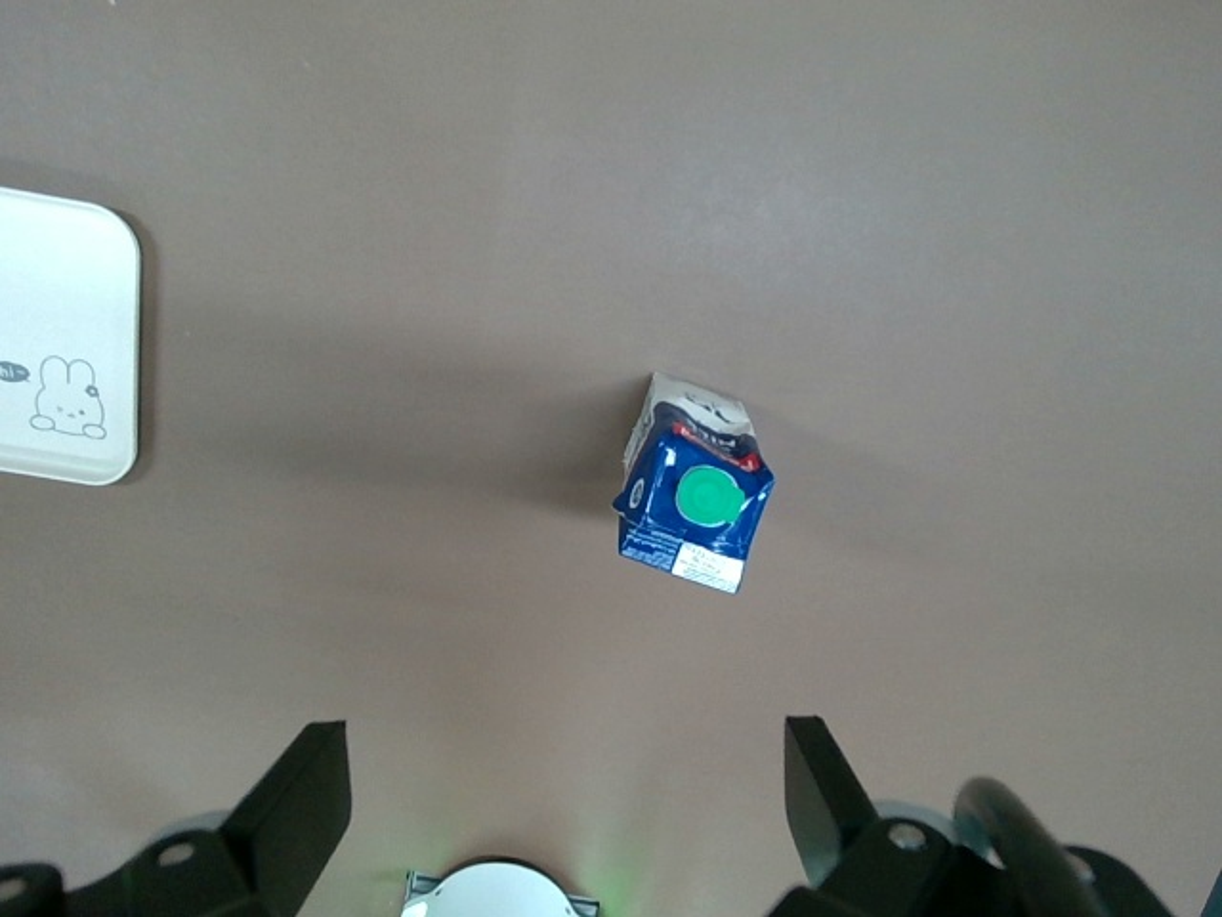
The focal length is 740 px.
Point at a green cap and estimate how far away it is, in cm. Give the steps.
Location: (711, 497)
Opposite edges: (679, 482), (739, 512)
Size in the image = √((739 − 679)² + (512 − 482)²) = 67 px
Real size ≈ 3.6 cm
Depth = focal length × real size / size in the image = 740 × 3.6 / 67 = 39.8 cm
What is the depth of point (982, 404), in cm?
58.8
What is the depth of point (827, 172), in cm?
54.5
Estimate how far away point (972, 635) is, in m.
0.64
